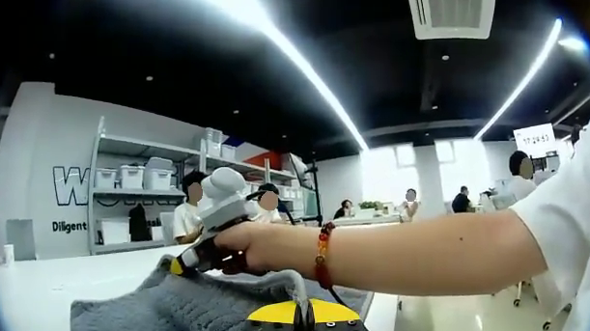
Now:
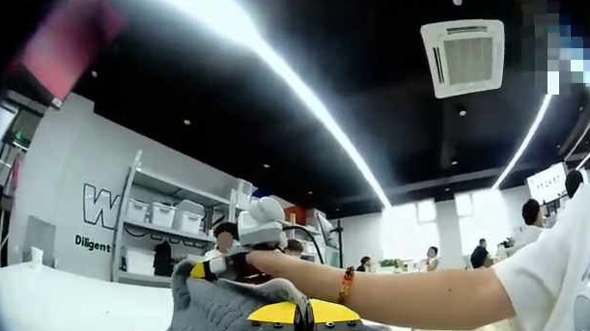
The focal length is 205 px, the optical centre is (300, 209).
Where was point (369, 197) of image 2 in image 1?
[346, 139]
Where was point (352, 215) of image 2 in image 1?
[329, 158]
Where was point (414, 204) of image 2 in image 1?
[393, 147]
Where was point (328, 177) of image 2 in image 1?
[302, 119]
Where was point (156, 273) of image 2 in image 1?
[133, 239]
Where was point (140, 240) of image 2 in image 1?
[113, 209]
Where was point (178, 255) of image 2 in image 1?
[153, 217]
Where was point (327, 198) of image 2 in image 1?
[303, 141]
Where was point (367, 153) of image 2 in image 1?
[342, 95]
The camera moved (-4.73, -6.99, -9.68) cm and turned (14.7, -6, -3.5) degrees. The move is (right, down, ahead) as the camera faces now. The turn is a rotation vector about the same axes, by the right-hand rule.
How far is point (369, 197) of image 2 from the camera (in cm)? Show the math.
Same point in image 1: (346, 139)
Lens distortion: small
Without the rotation = (346, 139) rotated by (-14.7, 6, 3.5) degrees = (369, 196)
Shift in y = 196 − 197 = -1 px, too small to triangulate
Depth ≈ 523.4 cm
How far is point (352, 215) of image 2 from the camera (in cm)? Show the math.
Same point in image 1: (329, 158)
Lens distortion: small
Without the rotation = (329, 158) rotated by (-14.7, 6, 3.5) degrees = (352, 214)
Shift in y = 214 − 215 = -1 px, too small to triangulate
Depth ≈ 601.8 cm
